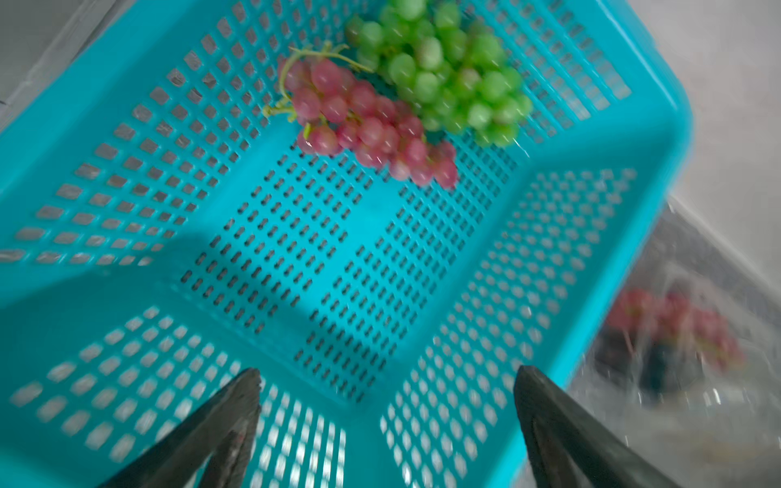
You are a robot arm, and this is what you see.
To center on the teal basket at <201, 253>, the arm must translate left.
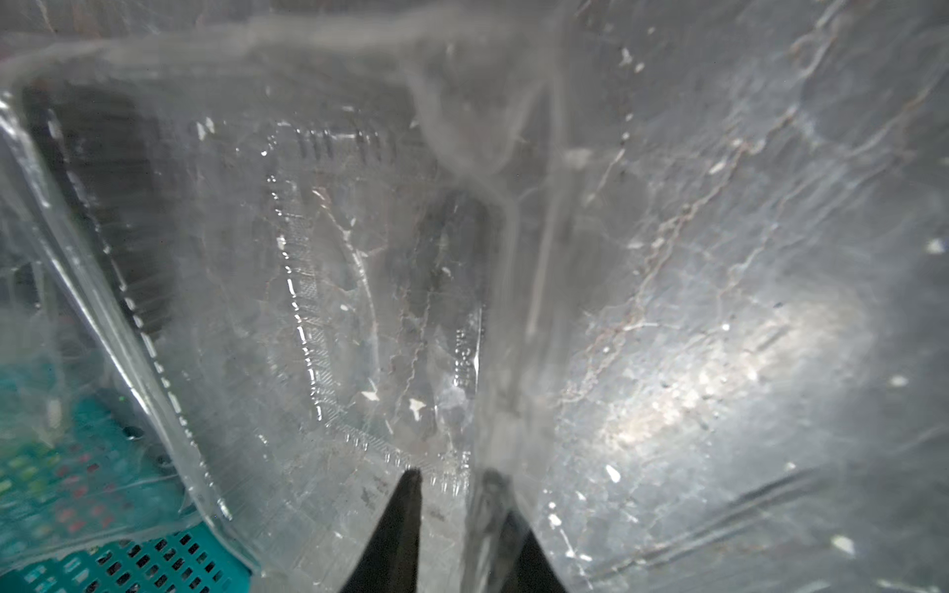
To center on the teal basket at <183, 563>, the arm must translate left.
